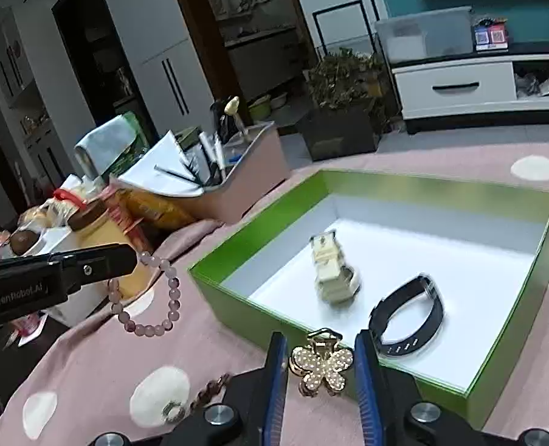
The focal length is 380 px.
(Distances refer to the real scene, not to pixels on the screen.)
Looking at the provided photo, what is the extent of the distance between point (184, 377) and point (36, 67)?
153.99 inches

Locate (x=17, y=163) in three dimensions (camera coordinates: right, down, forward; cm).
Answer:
(-329.3, -78.9, 389.7)

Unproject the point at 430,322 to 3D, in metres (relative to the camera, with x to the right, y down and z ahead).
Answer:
(0.114, 0.073, 0.251)

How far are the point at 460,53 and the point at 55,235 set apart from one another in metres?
1.780

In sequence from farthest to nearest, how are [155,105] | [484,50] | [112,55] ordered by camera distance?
[112,55] → [155,105] → [484,50]

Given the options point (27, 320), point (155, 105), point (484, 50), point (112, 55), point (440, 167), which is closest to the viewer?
point (440, 167)

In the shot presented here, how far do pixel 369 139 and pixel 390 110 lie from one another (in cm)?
31.9

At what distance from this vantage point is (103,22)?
11.107ft

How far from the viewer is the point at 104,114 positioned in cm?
374.8

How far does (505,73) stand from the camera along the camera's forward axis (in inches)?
55.26

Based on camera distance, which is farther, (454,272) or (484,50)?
(484,50)

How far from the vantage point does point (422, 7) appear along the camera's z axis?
1690 millimetres

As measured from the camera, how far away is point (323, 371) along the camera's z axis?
11.0 centimetres

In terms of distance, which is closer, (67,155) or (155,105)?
(155,105)

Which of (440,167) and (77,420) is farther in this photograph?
(440,167)

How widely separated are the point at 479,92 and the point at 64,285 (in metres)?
1.859

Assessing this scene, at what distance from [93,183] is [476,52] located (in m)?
1.679

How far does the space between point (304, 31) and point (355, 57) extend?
1.432ft

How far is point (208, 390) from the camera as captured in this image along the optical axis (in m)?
0.297

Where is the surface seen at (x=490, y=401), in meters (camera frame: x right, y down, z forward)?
(0.126, 0.106, 0.176)

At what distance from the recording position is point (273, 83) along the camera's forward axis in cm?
355.9

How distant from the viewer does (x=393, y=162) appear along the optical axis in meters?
0.557

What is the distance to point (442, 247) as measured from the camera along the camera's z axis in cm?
34.8
